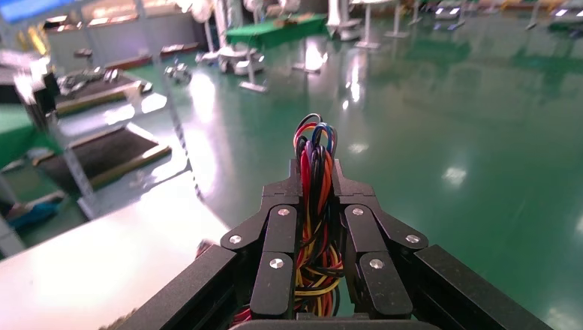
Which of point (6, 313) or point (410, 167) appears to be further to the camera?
point (410, 167)

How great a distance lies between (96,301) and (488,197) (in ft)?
6.651

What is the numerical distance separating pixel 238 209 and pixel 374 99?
2059 mm

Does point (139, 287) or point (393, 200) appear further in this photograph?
point (393, 200)

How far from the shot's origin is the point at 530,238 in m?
1.639

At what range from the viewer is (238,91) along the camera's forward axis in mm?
4131

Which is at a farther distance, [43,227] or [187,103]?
[187,103]

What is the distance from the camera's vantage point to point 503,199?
1.912m

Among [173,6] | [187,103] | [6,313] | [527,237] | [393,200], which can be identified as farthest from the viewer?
[173,6]

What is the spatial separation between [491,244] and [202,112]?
2950 mm

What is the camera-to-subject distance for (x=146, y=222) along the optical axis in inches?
35.58

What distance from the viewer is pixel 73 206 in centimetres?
208.8

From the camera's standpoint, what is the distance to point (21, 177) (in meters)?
2.498

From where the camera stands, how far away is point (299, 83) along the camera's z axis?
162.16 inches

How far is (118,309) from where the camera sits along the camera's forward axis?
66.7 centimetres

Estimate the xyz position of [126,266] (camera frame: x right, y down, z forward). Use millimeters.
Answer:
(-388, 239, 766)

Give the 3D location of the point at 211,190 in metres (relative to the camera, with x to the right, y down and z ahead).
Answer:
(-0.550, 0.180, 2.270)

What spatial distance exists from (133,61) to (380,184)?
209.84 inches

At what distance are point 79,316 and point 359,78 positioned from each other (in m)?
3.872

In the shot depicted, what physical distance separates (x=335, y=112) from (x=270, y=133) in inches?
27.42

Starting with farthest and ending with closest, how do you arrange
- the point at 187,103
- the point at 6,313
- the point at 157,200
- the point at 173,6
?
1. the point at 173,6
2. the point at 187,103
3. the point at 157,200
4. the point at 6,313

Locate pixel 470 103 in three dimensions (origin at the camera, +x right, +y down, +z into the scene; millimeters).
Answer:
(1720, -589, 3125)

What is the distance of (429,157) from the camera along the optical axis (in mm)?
2379
